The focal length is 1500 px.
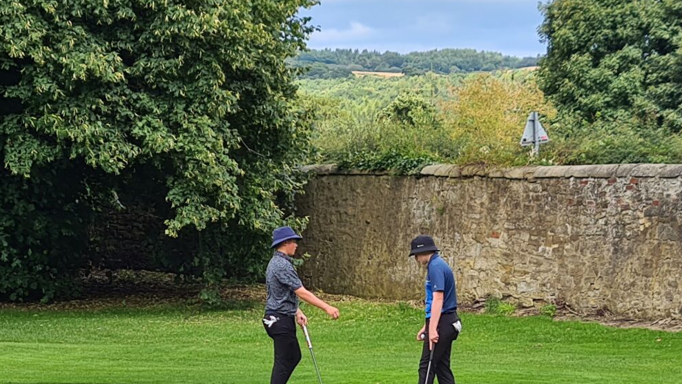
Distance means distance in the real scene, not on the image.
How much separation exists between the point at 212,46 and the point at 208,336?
5.96m

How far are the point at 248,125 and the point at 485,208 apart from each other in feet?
17.6

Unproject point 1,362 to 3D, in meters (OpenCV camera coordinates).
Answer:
(-5.00, 2.50, 21.74)

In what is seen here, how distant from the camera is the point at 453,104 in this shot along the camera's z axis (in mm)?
65156

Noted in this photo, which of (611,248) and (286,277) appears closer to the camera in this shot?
(286,277)

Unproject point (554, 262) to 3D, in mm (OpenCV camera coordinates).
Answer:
(4215, 1389, 29731)

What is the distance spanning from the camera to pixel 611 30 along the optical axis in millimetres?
53492

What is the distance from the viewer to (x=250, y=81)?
103ft

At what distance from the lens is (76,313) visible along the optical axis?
1246 inches

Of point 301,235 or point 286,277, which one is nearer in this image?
point 286,277

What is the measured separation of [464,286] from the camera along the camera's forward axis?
31.6 meters

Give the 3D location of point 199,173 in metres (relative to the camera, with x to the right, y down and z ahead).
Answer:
(-2.76, -0.37, 29.22)

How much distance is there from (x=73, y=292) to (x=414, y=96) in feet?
108

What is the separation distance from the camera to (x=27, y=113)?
95.7ft

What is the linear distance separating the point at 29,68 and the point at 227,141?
14.2 feet

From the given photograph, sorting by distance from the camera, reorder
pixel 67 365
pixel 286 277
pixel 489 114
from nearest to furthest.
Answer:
pixel 286 277 < pixel 67 365 < pixel 489 114

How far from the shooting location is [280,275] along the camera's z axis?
14786 millimetres

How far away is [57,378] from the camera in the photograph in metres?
19.5

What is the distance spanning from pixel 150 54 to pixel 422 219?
23.4 ft

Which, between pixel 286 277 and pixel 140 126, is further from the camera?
pixel 140 126

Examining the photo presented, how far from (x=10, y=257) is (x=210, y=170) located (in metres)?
5.85

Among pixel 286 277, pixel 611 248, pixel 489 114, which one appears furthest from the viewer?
pixel 489 114

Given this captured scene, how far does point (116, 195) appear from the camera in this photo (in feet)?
111
